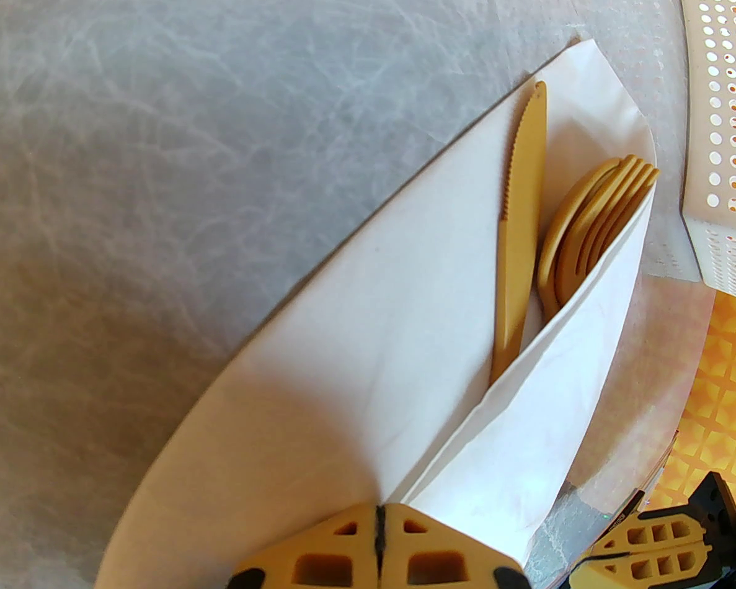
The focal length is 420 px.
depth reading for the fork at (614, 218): 0.096 m
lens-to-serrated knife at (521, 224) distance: 0.091 m
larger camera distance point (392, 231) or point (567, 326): Point (567, 326)
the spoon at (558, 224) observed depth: 0.095 m
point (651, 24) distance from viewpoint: 0.139 m
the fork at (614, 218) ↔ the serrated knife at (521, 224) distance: 0.032 m
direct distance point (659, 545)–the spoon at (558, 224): 0.149 m
